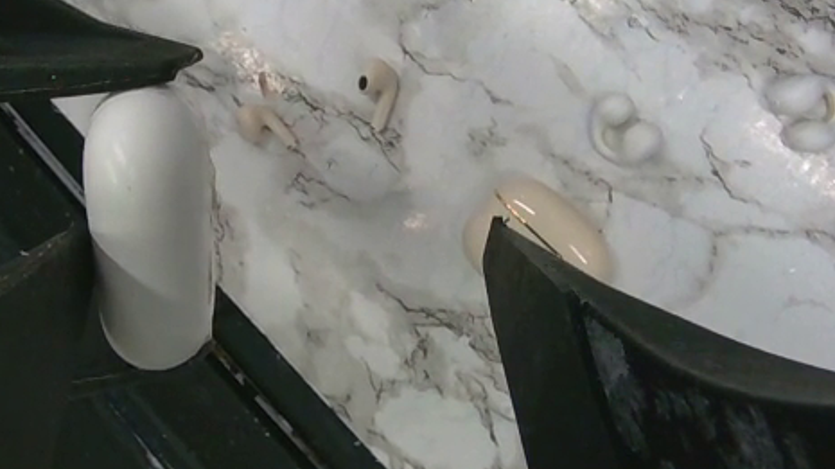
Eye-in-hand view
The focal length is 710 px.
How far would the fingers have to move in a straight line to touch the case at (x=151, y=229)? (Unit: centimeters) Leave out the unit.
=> 2.8
